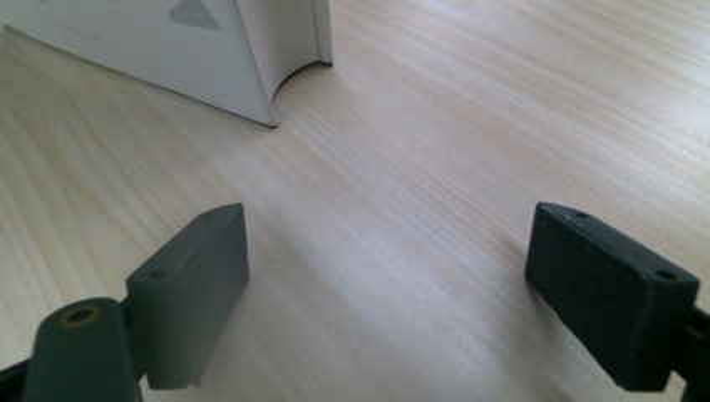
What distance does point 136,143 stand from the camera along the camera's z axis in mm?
129

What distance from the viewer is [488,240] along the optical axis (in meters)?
0.109

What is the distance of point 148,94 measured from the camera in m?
0.141

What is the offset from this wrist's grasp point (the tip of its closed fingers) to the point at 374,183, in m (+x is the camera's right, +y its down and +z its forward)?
(-0.002, -0.012, 0.007)

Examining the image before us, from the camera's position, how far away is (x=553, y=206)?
83 mm

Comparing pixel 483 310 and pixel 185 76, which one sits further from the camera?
pixel 185 76

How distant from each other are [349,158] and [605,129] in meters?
0.091

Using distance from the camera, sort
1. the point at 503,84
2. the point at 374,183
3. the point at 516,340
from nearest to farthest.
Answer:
the point at 516,340 < the point at 374,183 < the point at 503,84

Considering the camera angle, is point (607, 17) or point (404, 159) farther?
point (607, 17)

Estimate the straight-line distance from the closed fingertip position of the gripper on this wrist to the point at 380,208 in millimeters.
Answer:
5

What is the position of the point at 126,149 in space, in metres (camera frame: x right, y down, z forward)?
(-0.081, -0.018, 0.128)

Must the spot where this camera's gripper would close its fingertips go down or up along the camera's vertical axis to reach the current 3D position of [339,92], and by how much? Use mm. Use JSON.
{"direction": "up", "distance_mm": 48}

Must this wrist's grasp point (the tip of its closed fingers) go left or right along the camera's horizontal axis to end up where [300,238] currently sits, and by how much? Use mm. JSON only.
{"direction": "left", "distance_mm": 25}

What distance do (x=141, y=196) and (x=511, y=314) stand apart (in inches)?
4.66

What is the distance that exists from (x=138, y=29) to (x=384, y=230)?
0.347 feet

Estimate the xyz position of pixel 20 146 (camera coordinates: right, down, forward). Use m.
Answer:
(-0.119, -0.019, 0.129)

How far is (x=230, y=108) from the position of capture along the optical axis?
134 millimetres

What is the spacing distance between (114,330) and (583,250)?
0.265 feet

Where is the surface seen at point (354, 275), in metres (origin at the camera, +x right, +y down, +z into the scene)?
(0.000, 0.021, 0.104)

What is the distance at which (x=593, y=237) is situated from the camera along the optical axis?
6.9 centimetres

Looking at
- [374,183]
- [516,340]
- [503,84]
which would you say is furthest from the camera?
[503,84]

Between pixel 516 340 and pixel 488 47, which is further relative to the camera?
pixel 488 47

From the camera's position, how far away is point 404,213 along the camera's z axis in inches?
4.47

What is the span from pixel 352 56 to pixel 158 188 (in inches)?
3.51

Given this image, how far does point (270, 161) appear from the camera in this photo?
0.124m

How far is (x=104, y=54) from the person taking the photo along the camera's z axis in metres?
0.141

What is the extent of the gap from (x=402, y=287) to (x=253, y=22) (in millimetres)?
89
